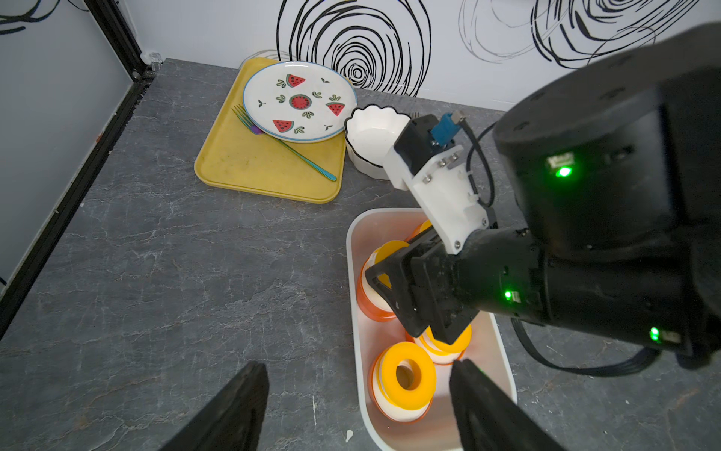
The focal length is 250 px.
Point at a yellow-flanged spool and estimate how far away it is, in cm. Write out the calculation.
Position in the image: (401, 374)
Edges: (369, 371), (435, 391)
Span in the image = √((435 − 369)² + (391 − 371)²) = 69 px
Physical span ≈ 6.9 cm
Distance from the camera = focal length × physical span ÷ span in the image = 250 × 6.9 ÷ 69 = 25.0 cm
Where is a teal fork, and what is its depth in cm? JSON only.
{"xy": [239, 110], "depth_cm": 44.9}
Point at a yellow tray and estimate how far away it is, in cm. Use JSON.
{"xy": [244, 162], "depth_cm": 40.8}
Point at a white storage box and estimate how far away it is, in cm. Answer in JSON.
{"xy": [379, 226], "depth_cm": 35.2}
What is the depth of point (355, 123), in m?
0.452
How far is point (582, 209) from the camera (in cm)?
9.7
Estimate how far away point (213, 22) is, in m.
0.469
